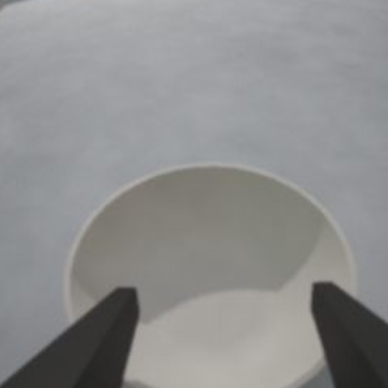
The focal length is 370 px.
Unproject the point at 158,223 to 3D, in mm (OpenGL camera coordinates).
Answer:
(-21, -17, -213)

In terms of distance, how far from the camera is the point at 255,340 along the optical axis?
0.172 m

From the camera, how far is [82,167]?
279mm

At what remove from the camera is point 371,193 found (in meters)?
0.245

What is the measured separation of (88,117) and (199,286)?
0.677 feet

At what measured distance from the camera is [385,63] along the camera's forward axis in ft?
1.331

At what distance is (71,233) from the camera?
233 millimetres

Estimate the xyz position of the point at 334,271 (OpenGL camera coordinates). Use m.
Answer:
(0.069, -0.038, -0.169)

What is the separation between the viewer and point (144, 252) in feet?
0.678

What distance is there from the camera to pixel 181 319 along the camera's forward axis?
0.599ft

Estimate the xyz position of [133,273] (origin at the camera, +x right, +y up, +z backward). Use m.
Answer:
(-0.034, -0.043, -0.198)

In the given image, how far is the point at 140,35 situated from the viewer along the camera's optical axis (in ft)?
1.550

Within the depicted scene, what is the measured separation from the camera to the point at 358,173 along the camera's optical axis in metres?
0.260
